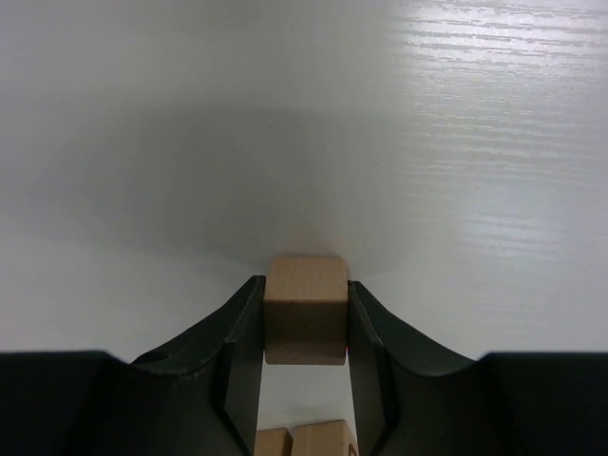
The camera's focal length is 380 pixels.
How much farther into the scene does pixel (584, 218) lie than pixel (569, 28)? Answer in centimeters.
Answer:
Approximately 2.7cm.
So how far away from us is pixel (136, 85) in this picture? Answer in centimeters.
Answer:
The depth is 12.4cm.
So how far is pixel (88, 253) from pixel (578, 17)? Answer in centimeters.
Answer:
The distance is about 19.4cm.
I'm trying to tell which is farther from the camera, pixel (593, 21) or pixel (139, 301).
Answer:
Pixel (139, 301) is the more distant one.
